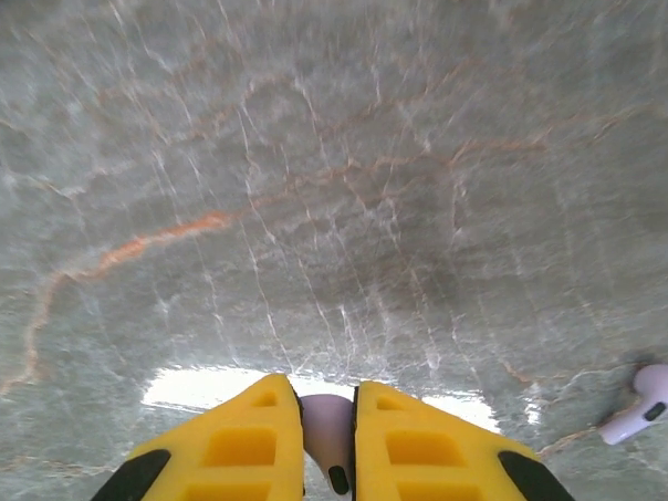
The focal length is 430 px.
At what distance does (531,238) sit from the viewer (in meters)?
0.143

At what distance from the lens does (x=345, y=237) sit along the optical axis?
15.1 centimetres

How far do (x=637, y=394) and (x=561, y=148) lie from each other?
0.281ft

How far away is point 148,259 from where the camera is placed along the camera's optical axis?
162 millimetres

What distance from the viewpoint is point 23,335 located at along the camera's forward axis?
0.567 feet

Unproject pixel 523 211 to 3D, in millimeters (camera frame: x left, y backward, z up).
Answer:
(-63, -143, 13)

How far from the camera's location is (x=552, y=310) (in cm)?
14.5

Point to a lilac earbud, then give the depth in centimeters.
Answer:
(324,432), 9.0 centimeters

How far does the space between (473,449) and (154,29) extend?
0.540ft

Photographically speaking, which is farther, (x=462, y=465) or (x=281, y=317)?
(x=281, y=317)

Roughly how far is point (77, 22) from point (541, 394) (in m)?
0.213

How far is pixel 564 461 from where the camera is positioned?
14.9 cm

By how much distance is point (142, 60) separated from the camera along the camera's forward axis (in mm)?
154

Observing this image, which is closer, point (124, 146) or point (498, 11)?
point (498, 11)

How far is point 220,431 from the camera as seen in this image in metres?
0.071

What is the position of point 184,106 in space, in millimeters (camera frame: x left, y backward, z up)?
(54, -154, 52)

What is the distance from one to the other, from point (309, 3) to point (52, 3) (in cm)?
9.7

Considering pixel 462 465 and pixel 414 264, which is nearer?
pixel 462 465
